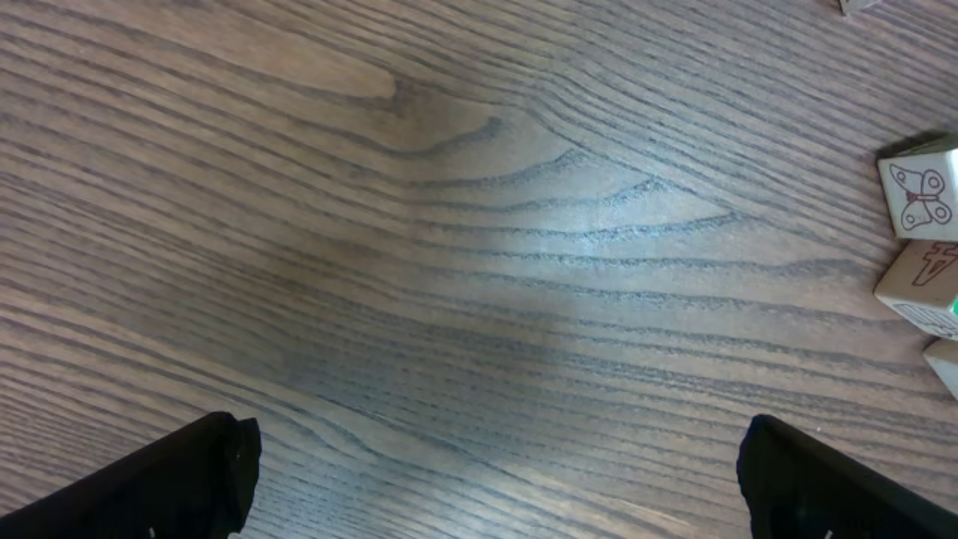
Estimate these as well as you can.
(1) Operator question: how far should I jog the arm left/right and up/down to center on the cube at <919, 172>? Reply in plain English.
Solution: Shift 149 mm right and 31 mm up.
(2) How far away from the viewer does the cube at <919, 172> sit? Reply in plain English.
Solution: About 162 mm.
